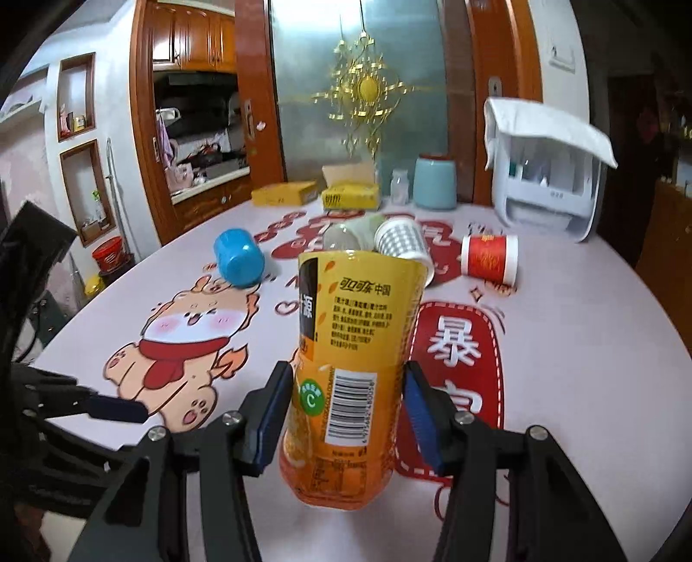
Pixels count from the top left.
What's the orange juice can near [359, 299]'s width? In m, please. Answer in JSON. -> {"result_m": 0.046}
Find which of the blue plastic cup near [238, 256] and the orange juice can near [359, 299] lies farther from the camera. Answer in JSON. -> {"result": "blue plastic cup"}
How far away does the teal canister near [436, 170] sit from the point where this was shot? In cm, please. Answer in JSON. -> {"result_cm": 53.3}
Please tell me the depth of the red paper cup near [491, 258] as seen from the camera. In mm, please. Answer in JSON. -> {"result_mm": 298}
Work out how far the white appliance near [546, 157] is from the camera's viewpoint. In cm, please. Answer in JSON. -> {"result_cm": 38.9}
